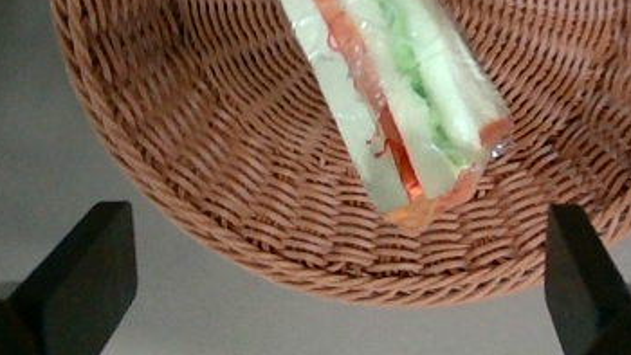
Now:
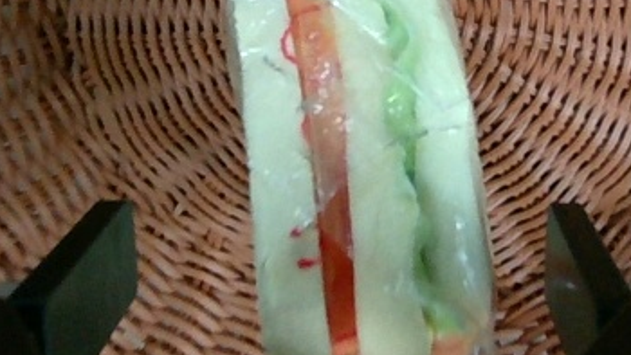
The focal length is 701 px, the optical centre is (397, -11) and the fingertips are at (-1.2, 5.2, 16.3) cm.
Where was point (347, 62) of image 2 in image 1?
[365, 41]
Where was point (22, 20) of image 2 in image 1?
[150, 4]
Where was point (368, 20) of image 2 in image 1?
[371, 12]
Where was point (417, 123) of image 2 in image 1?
[414, 60]
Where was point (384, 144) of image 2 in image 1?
[398, 78]
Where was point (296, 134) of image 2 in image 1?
[351, 90]
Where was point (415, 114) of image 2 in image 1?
[412, 55]
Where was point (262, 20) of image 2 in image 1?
[313, 33]
